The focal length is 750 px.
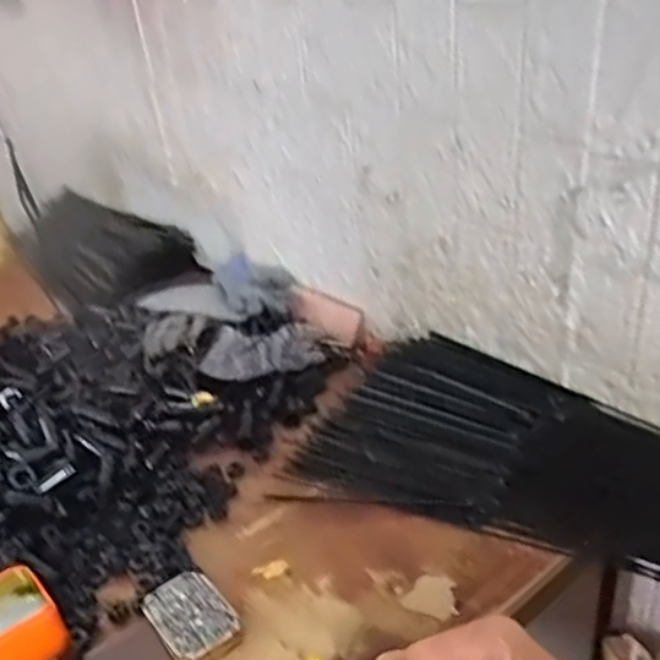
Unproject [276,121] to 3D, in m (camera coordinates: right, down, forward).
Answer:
(-0.065, -0.248, 0.950)

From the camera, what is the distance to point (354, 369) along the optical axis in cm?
86.8

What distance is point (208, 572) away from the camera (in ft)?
2.20

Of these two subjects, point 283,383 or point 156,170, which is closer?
point 283,383

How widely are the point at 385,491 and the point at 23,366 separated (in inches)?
21.30

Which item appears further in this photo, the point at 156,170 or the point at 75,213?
the point at 75,213

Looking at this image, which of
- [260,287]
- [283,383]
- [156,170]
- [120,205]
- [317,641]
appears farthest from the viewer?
[120,205]

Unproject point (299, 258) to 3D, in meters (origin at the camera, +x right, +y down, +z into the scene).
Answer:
(-0.041, -0.090, 1.017)

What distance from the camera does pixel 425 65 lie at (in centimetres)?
73.9

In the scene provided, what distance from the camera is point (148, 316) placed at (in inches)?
41.52

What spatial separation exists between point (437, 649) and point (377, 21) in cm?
63.0

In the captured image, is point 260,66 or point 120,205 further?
point 120,205

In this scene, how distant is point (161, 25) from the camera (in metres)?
1.04

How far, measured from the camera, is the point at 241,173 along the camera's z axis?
40.99 inches

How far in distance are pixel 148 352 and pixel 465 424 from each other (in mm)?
419

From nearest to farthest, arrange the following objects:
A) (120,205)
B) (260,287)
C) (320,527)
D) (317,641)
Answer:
(317,641) → (320,527) → (260,287) → (120,205)

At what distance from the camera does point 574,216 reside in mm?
673

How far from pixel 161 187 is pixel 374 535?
761mm

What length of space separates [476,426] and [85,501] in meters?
0.40

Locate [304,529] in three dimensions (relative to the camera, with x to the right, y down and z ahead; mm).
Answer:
(-25, 192, 694)

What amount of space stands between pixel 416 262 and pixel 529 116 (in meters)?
0.23

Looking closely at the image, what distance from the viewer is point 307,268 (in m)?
1.01

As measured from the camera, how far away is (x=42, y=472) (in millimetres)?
748
